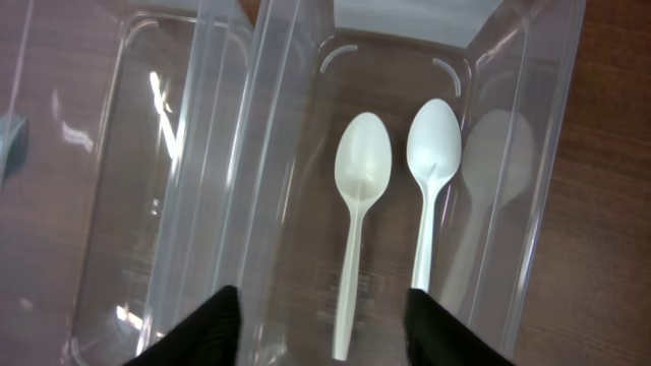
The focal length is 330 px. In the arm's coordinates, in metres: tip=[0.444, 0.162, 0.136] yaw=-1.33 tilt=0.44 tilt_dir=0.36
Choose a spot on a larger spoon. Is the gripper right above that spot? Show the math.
Larger spoon: at (362, 163)
Going straight down, the gripper lands at: (334, 232)
Error right in the image ≈ 0.018 m
Error up in the image ≈ 0.049 m
Image right, in the arm's axes = (cos(yaw), sin(yaw)) = (cos(-1.33), sin(-1.33)) = (0.238, -0.971)
Image up, in the arm's axes = (-sin(yaw), cos(yaw)) = (0.971, 0.238)
Move = error right × image right + error up × image up = 0.018 × (0.238, -0.971) + 0.049 × (0.971, 0.238) = (0.052, -0.006) m
New position = tip + move = (0.444, 0.162) + (0.052, -0.006) = (0.496, 0.156) m
Length of the move = √(0.052² + (-0.006)²) = 0.052 m
Lined up (within 0.02 m)? 0.052 ≥ 0.02, so no
